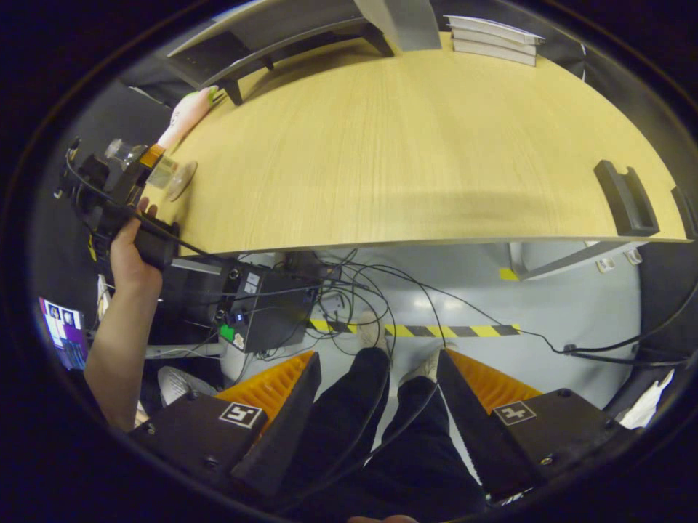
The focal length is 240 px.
Point column 366, row 136 closer than point column 510, row 315?
yes
From the camera's viewpoint, is point column 357, row 102 closer in than point column 352, row 325?
yes
Compute the norm of the vector from point column 510, row 315 to point column 411, row 114. (in mm)
roughly 915mm
distance point column 329, row 255 and point column 352, row 325
(in mm)
roughly 395mm
Checking: how far is point column 329, row 255 from my camera right now (mm)?
roughly 1143mm
From where the camera sits, does point column 439, row 261 lie nearer than point column 411, row 114?
no
